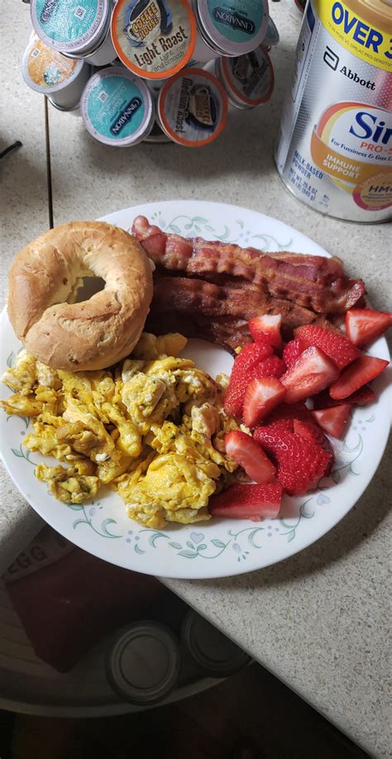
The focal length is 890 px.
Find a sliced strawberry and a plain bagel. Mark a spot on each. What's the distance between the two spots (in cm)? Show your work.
Sliced strawberry: at (295, 459), depth ≈ 55.9 cm
Plain bagel: at (60, 286), depth ≈ 57.3 cm
Difference across the image ≈ 18.6 cm
Depth difference = 57.3 - 55.9 = 1.4 cm
Straight-line distance = √(difference across the image² + depth difference²) = √(18.6² + 1.4²) = 18.7 cm
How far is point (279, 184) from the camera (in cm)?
69.7
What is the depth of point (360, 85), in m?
0.567
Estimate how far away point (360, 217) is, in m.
0.671
